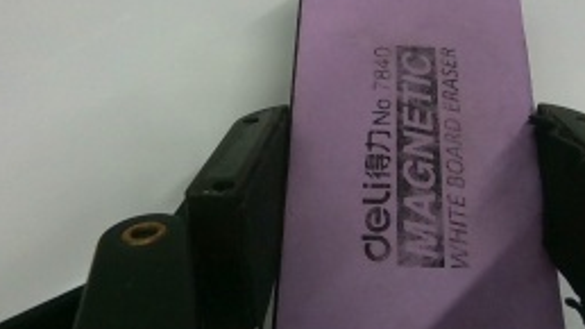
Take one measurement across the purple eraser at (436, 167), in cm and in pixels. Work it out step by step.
Real size ≈ 4.4 cm
Endpoints: (291, 167), (536, 167)
Size in pixels = 536 − 291 = 245 px
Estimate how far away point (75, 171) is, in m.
0.126
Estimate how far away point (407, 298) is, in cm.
7.8
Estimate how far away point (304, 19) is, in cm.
9.9
